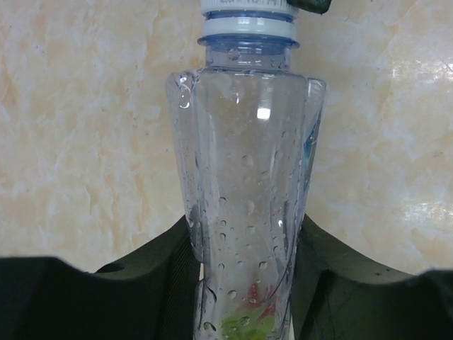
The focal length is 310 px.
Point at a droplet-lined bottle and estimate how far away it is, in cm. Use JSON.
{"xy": [245, 105], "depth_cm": 8.2}
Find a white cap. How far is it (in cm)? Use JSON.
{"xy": [228, 25], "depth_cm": 8.6}
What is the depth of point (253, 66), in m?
0.090
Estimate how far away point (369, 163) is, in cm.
19.7
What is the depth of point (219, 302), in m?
0.099
